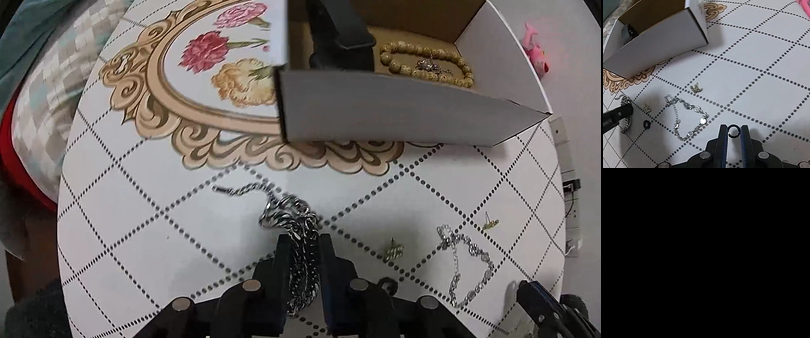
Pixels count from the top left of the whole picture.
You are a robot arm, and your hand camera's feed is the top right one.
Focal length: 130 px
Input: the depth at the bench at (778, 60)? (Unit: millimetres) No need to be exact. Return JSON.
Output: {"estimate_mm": 148}
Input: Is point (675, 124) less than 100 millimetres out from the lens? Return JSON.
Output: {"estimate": false}
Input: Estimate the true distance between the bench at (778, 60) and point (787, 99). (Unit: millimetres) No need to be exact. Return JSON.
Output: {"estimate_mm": 51}
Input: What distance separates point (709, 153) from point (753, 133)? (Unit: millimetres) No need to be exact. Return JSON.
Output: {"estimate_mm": 75}
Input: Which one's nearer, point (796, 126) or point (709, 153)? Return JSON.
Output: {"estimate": "point (709, 153)"}
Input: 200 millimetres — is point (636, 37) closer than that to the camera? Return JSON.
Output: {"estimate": true}
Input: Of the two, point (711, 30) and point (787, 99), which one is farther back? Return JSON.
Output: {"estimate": "point (711, 30)"}
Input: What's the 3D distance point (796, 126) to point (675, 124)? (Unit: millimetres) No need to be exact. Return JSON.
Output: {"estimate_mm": 148}
